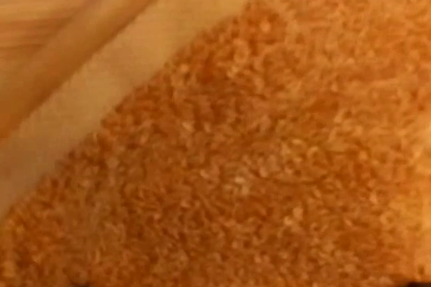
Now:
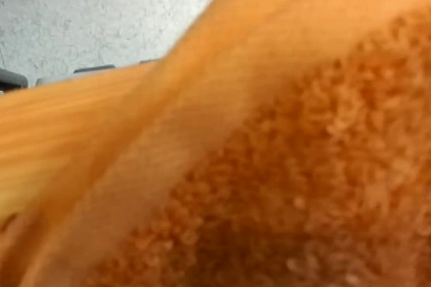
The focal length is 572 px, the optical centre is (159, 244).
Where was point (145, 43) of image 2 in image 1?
out of view
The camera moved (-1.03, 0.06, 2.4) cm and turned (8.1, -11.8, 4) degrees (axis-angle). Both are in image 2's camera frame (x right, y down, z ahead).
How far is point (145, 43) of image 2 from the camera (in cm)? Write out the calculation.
In image 1: out of view, so can't triangulate
Depth ≈ 69.9 cm
